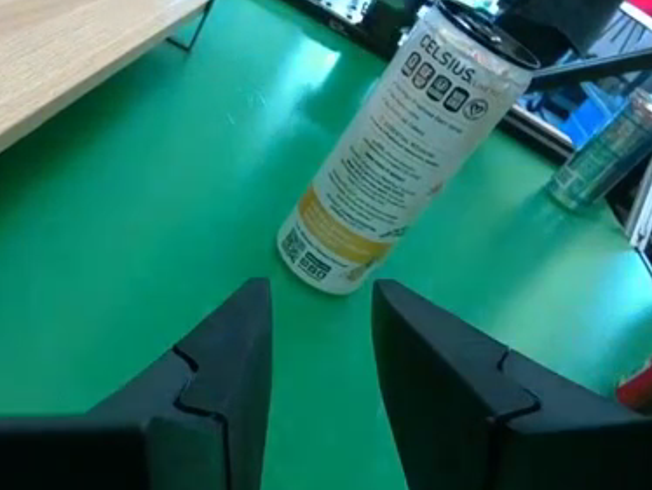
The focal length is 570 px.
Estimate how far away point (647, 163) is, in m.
0.717
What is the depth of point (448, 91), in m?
0.246
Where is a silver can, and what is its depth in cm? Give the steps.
Location: (645, 119)
Endpoints: (595, 136), (629, 169)
Size in the image = √((629 − 595)² + (169 − 136)²) = 47 px
Actual size ≈ 5.2 cm
Distance = focal length × actual size / size in the image = 570 × 5.2 / 47 = 63.1 cm
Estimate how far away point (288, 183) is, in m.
0.407
